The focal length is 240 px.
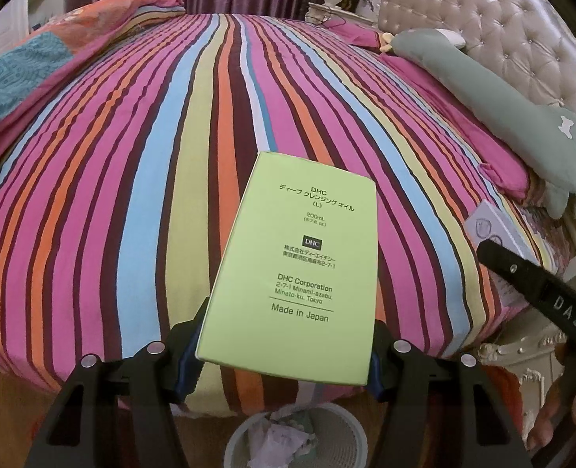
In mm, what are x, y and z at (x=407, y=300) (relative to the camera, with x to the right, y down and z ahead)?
(98, 53, 176)

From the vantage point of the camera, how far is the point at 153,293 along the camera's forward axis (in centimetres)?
13.8

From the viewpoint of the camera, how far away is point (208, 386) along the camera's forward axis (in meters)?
0.123

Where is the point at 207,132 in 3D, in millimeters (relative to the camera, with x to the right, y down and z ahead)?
(-84, -107, 229)

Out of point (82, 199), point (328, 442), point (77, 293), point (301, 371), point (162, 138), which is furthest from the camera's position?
point (328, 442)

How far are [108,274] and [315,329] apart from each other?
5.85 inches

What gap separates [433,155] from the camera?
1.051 feet

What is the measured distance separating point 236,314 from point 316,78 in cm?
44.5

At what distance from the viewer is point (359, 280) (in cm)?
8.1

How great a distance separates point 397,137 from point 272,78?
0.218m

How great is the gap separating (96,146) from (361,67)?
637mm

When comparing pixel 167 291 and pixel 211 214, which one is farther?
pixel 211 214

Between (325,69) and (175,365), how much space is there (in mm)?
549

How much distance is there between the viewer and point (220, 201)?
18.4 cm

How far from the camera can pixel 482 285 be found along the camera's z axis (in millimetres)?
207

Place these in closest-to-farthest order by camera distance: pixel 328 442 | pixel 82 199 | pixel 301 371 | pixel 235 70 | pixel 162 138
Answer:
pixel 301 371, pixel 82 199, pixel 162 138, pixel 235 70, pixel 328 442

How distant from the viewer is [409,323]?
16.9 centimetres

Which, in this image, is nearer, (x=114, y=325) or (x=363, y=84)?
(x=114, y=325)

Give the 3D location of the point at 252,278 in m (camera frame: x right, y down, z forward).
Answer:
(-0.011, 0.014, 0.075)

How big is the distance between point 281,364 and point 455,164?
42.6 cm

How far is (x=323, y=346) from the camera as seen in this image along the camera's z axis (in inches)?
2.72

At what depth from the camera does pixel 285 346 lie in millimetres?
67

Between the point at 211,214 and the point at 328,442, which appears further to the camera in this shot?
the point at 328,442
